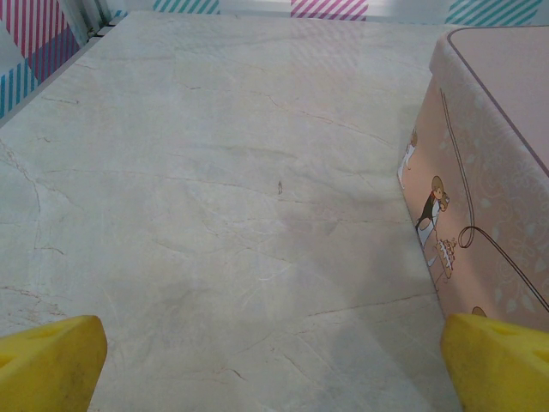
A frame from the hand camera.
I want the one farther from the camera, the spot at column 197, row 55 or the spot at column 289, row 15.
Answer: The spot at column 289, row 15.
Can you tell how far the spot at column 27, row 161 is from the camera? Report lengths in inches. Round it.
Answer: 9 inches.
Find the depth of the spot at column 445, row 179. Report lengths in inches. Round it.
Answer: 6 inches.
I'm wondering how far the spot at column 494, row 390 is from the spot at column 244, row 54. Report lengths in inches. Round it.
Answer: 13 inches.
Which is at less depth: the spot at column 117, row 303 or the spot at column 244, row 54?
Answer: The spot at column 117, row 303.
